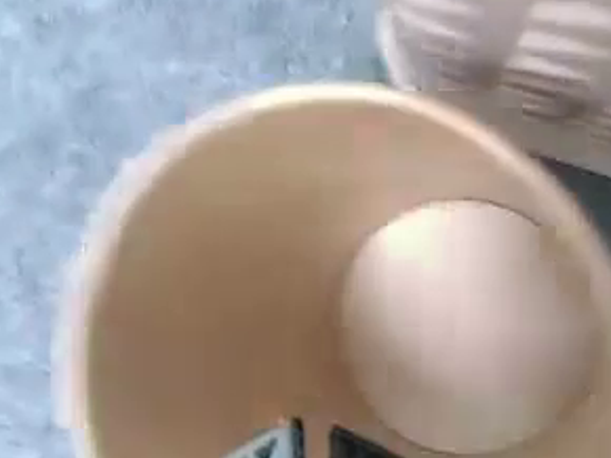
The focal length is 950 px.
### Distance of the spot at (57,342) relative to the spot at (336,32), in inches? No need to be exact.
4

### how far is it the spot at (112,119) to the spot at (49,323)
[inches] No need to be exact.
2

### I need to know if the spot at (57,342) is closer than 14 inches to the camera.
Yes.

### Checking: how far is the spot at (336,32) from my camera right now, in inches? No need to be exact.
8

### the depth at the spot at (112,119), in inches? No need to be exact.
8

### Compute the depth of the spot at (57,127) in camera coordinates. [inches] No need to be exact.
9

